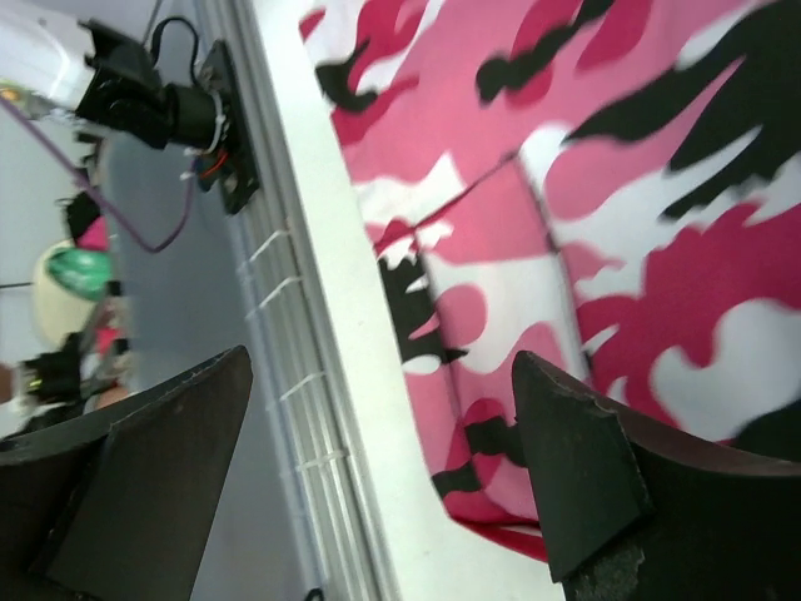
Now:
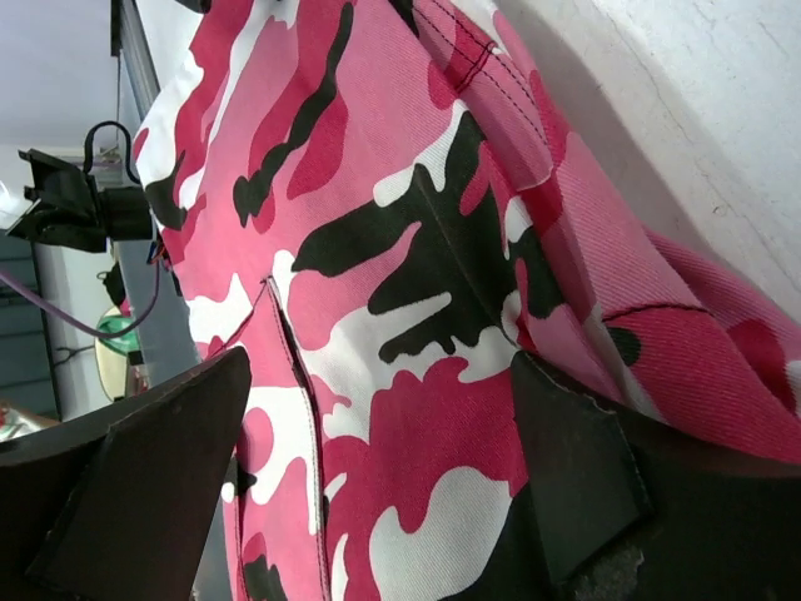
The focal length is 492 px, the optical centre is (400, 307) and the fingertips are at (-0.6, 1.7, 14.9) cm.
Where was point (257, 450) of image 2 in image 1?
[464, 325]
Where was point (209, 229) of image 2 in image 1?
[414, 112]
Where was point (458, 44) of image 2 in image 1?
out of view
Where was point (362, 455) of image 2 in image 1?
[634, 307]
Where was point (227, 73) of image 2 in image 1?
out of view
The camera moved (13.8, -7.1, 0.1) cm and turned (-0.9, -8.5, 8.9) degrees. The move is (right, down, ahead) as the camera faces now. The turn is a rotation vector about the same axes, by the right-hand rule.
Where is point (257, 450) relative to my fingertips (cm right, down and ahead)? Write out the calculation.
Match in image 1: (464, 325)
Lens distortion: small
With the camera's turn undone = (464, 325) rotated by (0.9, 8.5, -8.9) degrees = (541, 302)
Shift in x = 541 - 257 = 284 px
Pixels from centre = 541 - 400 = 141 px
Depth = (focal length · move right - pixels from centre · move ahead) / shift = (492 · 13.8 - 141 · 0.1) / 284 = (6789.6 - 14.1) / 284 = 6775.5 / 284 = 23.9 cm
Right of the camera = (x - centre x) · depth / focal length = (257 - 400) · 23.9 / 492 = -6.9 cm
Down from the camera = (y - centre y) · depth / focal length = (450 - 307) · 23.9 / 492 = 6.9 cm
Offset = (right, down, depth) - fingertips = (-6.9, 6.9, 23.9) - (-0.6, 1.7, 14.9) = (-6.3, 5.2, 9.0) cm
Between the fingers? no
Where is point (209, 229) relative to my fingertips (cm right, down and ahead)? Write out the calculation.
Match in image 1: (414, 112)
Lens distortion: small
With the camera's turn undone = (414, 112) rotated by (0.9, 8.5, -8.9) degrees = (456, 95)
Shift in x = 456 - 209 = 247 px
Pixels from centre = 456 - 400 = 56 px
Depth = (focal length · move right - pixels from centre · move ahead) / shift = (492 · 13.8 - 56 · 0.1) / 247 = (6789.6 - 5.6) / 247 = 6784 / 247 = 27.5 cm
Right of the camera = (x - centre x) · depth / focal length = (209 - 400) · 27.5 / 492 = -10.7 cm
Down from the camera = (y - centre y) · depth / focal length = (229 - 307) · 27.5 / 492 = -4.4 cm
Offset = (right, down, depth) - fingertips = (-10.7, -4.4, 27.5) - (-0.6, 1.7, 14.9) = (-10.1, -6.1, 12.6) cm
Between the fingers? no
